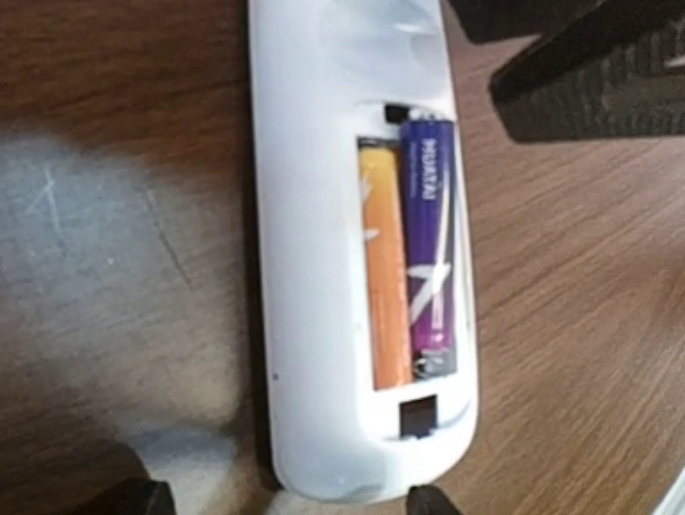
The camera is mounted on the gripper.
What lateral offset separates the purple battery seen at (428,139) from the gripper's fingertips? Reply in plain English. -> 0.026 m right or so.
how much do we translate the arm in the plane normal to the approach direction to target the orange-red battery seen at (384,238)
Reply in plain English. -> Translate 0.016 m right and 0.038 m up.
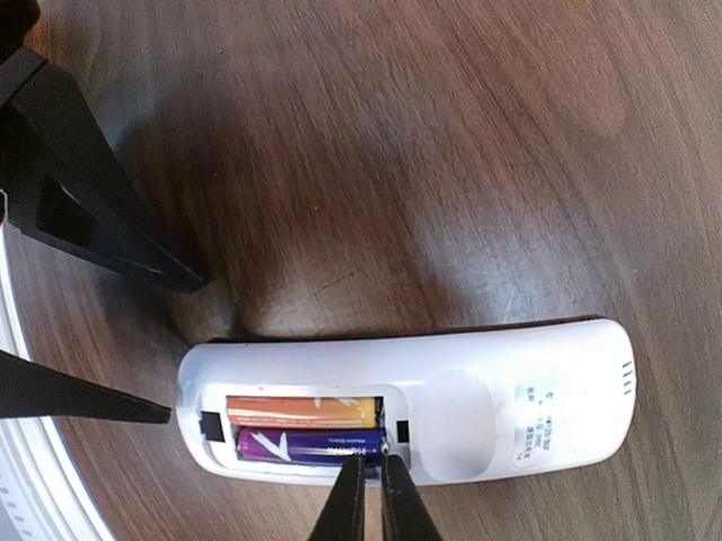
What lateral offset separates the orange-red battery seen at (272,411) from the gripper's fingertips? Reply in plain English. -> 0.027 m left or so.
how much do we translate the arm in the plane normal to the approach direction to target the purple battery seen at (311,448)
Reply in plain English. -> Translate 0.016 m left and 0.004 m up.
